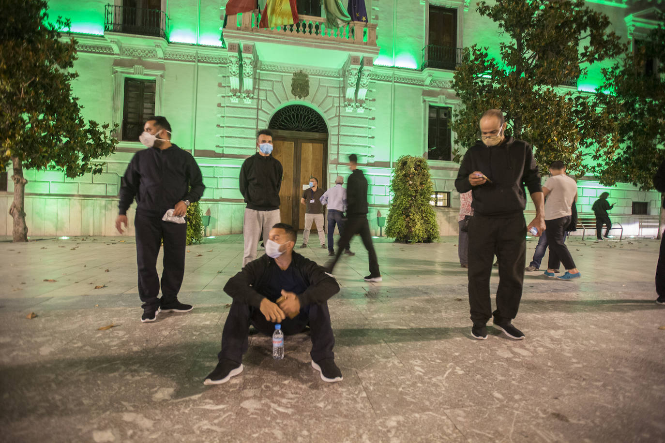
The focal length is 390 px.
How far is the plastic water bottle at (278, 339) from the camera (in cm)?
259.8
